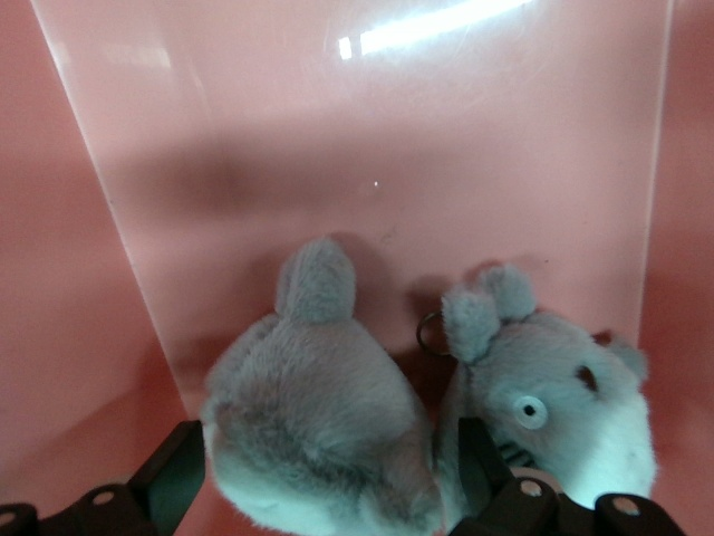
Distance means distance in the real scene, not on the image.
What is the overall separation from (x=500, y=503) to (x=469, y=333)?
0.06m

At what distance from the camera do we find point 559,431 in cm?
13.0

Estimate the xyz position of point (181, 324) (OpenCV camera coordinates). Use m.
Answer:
(-0.083, 0.025, 0.199)

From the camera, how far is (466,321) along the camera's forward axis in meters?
0.15

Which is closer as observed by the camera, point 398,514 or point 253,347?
point 398,514

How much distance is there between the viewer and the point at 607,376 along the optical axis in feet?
0.46

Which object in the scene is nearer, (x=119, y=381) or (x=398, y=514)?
(x=398, y=514)

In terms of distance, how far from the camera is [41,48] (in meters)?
0.15

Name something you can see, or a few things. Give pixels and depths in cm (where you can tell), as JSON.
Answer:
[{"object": "grey plush toy", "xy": [319, 414], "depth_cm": 13.4}, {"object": "small metal ring", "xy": [428, 332]}]

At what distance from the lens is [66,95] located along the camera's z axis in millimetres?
163

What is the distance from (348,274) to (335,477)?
2.98 inches

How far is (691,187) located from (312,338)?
0.457ft

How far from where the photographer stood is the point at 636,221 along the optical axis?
169mm

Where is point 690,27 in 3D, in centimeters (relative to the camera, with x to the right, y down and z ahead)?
(10.4, -7.7, 13.6)

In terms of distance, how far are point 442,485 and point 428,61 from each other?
0.15 metres

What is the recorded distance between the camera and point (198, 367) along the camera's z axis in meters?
0.21

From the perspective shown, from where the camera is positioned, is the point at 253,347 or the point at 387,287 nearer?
the point at 253,347

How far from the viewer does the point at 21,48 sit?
148 mm
